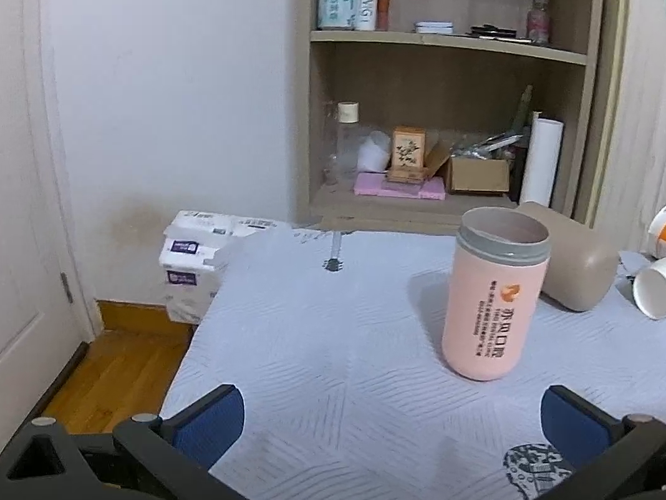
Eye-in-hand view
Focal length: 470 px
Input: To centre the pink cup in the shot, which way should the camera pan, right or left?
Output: right
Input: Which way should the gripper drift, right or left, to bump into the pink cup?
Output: right
